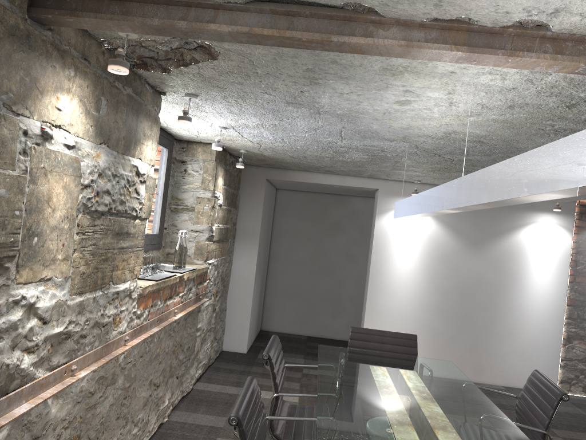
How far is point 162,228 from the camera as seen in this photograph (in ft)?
14.1

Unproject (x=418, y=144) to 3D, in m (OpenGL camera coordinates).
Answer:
(0.85, 0.52, -3.46)

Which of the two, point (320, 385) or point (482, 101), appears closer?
point (482, 101)

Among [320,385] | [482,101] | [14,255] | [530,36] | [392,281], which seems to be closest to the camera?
[530,36]

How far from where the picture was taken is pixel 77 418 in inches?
88.1

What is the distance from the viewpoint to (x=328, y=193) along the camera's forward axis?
7153mm

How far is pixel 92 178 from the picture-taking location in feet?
6.84

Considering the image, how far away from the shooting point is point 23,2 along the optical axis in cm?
154

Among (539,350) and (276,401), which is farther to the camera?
(539,350)

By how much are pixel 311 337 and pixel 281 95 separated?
501 centimetres

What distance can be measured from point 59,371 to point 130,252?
0.80 meters

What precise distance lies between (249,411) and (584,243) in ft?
15.7

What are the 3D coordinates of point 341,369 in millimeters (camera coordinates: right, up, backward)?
(279, -859, -2926)

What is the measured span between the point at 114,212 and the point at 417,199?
1515 mm

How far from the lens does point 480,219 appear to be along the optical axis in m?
5.69

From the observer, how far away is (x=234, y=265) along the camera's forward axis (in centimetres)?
583

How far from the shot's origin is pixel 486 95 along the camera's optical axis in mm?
2202

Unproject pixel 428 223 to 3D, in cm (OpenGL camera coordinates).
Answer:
(153, -4, -572)

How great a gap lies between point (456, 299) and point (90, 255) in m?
4.49

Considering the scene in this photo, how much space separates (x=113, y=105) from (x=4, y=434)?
1347 mm

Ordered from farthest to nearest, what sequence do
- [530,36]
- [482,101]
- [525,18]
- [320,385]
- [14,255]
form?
1. [320,385]
2. [482,101]
3. [14,255]
4. [530,36]
5. [525,18]

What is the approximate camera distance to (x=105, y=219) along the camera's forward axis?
2284mm

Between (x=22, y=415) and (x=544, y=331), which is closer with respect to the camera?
(x=22, y=415)
